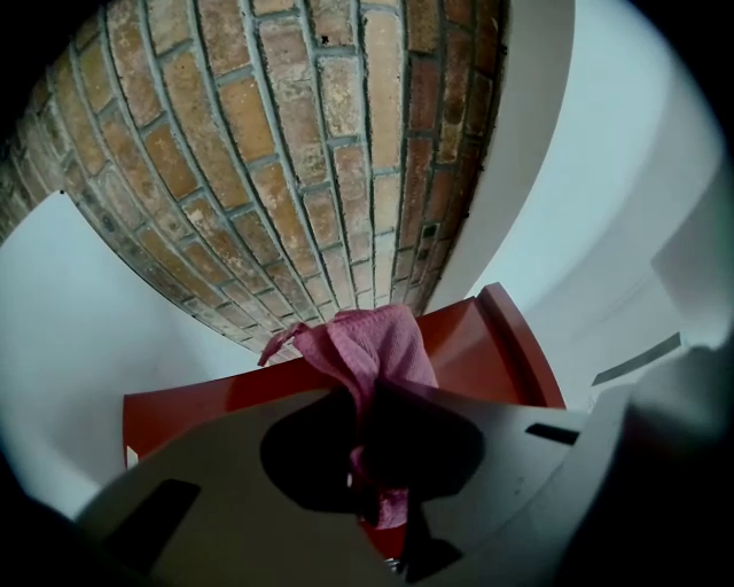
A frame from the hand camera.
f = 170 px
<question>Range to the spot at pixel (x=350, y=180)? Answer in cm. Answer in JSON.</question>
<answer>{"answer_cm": 24.4}</answer>
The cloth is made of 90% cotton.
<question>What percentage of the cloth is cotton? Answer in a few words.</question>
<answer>90% cotton</answer>
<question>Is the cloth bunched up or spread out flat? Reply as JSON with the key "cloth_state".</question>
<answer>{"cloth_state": "bunched up"}</answer>
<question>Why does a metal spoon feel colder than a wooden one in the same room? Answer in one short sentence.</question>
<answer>Metal conducts heat away from your hand faster than wood does.</answer>
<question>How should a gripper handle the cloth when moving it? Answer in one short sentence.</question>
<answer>Pinch a fold of it firmly and lift it slowly so it doesn't snag or slip.</answer>
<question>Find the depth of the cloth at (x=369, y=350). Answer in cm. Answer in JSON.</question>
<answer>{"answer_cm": 10.8}</answer>
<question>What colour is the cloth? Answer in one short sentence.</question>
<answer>The cloth is a purplish pink.</answer>
